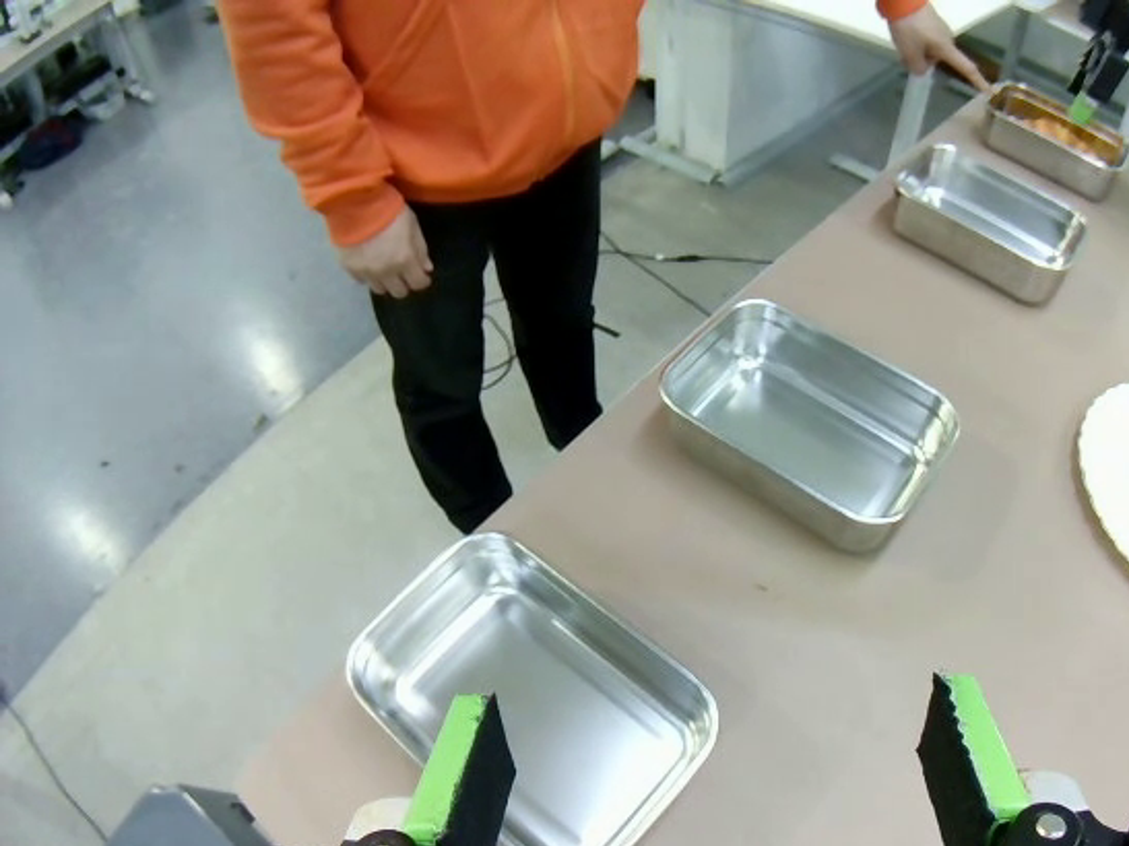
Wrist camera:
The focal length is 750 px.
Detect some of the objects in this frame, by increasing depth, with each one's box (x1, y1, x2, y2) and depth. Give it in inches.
rectangular metal tray: [660, 301, 958, 551]; 20.9 in
rectangular metal tray: [896, 144, 1086, 305]; 26.6 in

